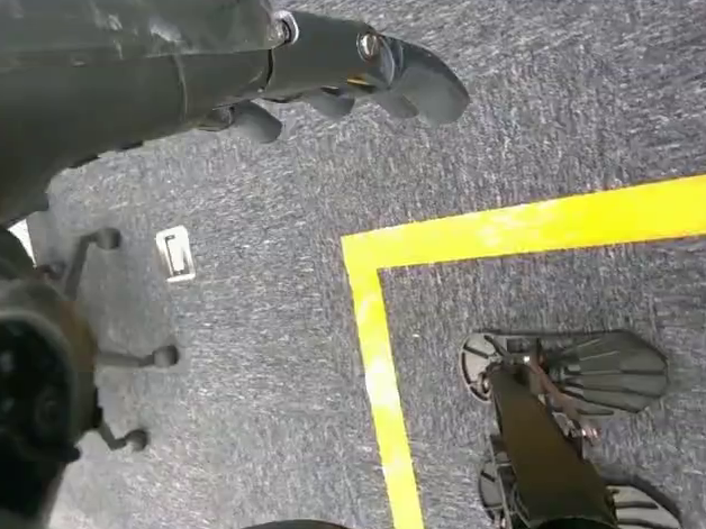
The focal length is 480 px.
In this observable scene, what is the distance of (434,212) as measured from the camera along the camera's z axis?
2.063ft

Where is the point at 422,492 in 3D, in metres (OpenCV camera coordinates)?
(0.105, 0.348, 0.731)

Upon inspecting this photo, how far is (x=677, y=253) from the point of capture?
48.4 centimetres

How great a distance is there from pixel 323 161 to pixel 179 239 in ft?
1.319

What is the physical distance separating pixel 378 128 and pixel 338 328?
1.024ft

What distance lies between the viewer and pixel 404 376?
2.318 ft

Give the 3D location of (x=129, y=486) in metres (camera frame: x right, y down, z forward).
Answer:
(-0.613, 0.612, 1.300)

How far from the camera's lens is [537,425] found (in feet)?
1.246

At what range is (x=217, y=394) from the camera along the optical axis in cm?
99.8

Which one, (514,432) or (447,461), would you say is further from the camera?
(447,461)

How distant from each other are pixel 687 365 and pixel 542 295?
15.7 centimetres

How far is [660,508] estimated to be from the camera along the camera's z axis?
52.5 cm

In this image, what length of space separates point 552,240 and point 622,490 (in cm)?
29.4

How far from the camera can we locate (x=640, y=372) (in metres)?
0.511

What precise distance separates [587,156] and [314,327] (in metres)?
0.475

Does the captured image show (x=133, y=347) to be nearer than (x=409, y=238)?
No

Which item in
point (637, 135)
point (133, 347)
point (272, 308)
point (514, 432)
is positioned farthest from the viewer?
point (133, 347)

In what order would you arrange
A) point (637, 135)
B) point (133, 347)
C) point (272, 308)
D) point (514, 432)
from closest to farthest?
point (514, 432)
point (637, 135)
point (272, 308)
point (133, 347)

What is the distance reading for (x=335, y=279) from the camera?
746mm

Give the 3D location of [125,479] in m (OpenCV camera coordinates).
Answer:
(-0.630, 0.595, 1.310)

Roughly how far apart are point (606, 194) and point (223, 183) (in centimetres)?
61.2

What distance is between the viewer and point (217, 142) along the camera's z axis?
84.5 centimetres
